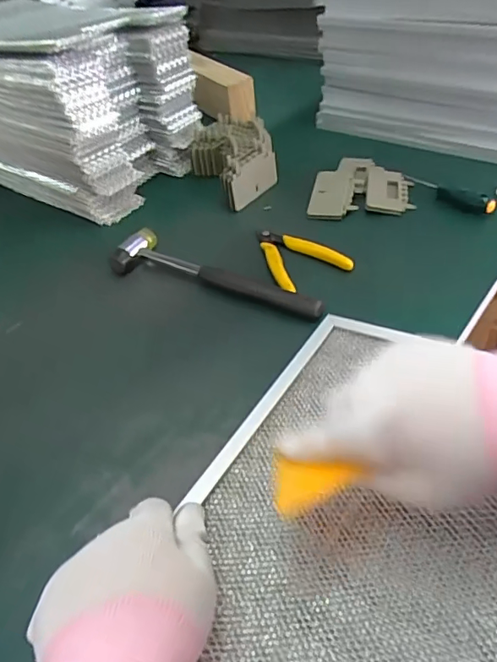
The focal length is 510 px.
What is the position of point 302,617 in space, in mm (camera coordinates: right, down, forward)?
(31, 168, 300)

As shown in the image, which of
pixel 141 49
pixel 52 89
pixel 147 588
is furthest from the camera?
pixel 141 49

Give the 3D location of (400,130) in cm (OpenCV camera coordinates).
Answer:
(20.8, -27.5, 70.3)

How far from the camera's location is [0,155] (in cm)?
67.5

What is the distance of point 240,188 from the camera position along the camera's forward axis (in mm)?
621

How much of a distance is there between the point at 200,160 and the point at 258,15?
1.836 feet

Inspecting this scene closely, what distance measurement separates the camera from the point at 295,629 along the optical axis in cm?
29.7

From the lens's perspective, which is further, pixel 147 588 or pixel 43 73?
pixel 43 73

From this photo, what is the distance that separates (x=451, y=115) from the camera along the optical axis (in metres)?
0.655

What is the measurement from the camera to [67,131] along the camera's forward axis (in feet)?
1.826

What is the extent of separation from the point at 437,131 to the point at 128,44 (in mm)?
403

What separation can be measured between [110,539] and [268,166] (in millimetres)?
487

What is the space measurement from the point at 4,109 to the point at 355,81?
0.457 metres

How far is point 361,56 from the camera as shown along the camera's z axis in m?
0.681

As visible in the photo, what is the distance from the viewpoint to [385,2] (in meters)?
0.636

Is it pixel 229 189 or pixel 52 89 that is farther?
pixel 229 189

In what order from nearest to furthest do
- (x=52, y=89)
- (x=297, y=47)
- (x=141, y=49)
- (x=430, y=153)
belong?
1. (x=52, y=89)
2. (x=141, y=49)
3. (x=430, y=153)
4. (x=297, y=47)

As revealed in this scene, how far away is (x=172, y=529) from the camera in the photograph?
299 millimetres

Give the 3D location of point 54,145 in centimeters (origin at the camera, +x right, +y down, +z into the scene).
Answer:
(-22.0, -21.0, 58.2)

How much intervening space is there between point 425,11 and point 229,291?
421mm

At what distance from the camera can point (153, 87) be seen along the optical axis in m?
0.637

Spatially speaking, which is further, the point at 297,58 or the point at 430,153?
the point at 297,58

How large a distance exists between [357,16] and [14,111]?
1.451ft
